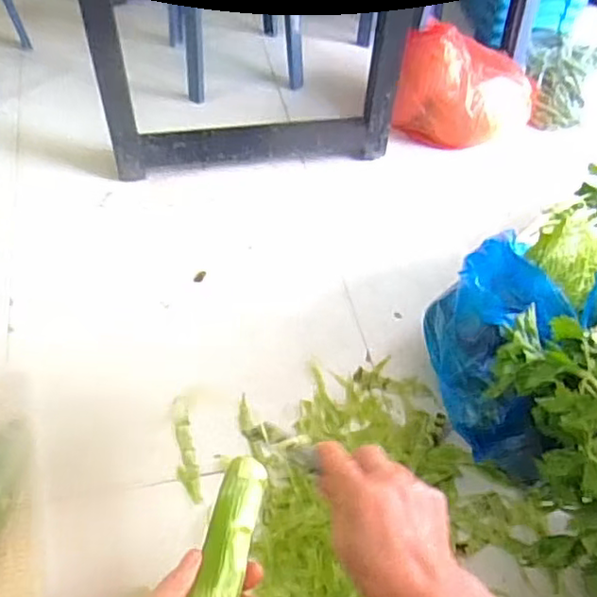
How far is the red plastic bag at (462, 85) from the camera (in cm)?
133.9
